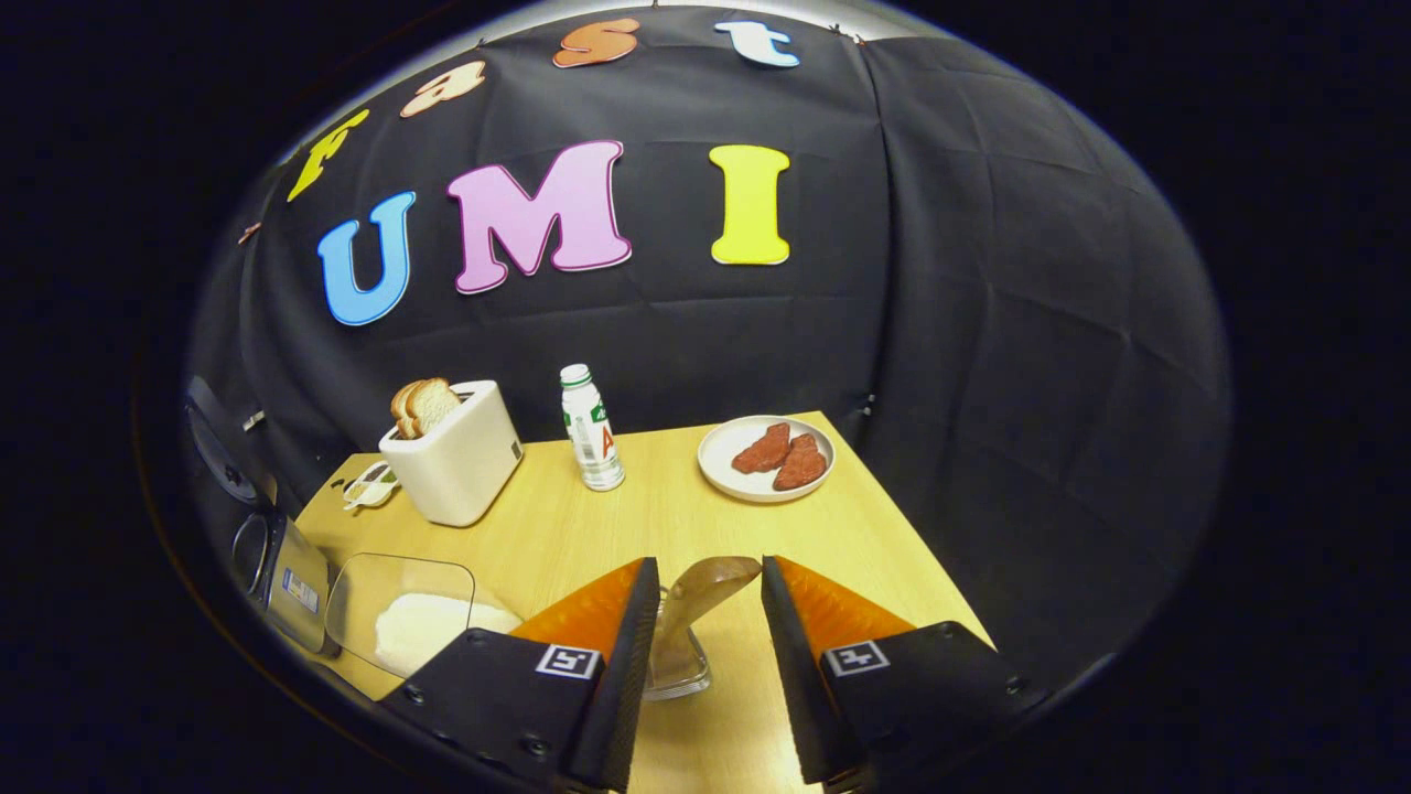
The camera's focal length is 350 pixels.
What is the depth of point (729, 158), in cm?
55.2
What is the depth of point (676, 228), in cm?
60.6
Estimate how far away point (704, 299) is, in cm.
68.5
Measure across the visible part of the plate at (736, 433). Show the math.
Actual size ≈ 20.6 cm
Edge pixels: (698, 458), (833, 458)
Size in the image = 833 − 698 = 135 px
